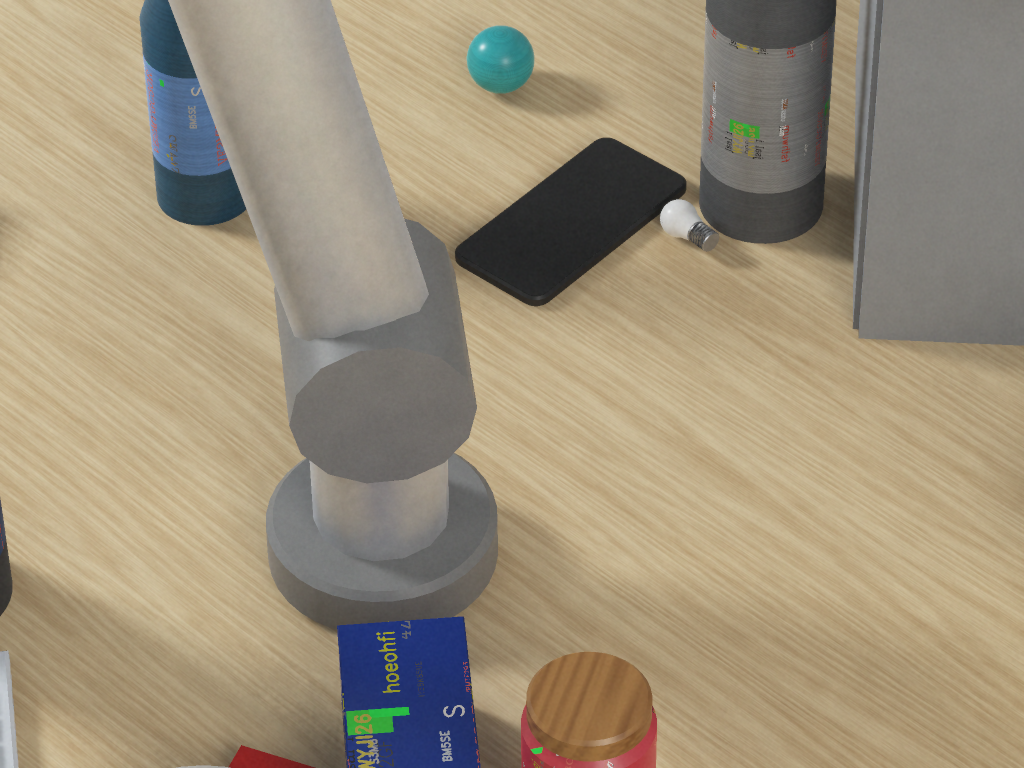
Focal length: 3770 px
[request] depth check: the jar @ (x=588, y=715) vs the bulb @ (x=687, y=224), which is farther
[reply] The bulb
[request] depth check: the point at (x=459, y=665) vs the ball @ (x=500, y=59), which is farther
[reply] The ball @ (x=500, y=59)
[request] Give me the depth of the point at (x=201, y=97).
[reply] 7.3 feet
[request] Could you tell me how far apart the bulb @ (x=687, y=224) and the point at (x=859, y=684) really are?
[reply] 1.2 feet
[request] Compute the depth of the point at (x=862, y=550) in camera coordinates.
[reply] 6.9 feet
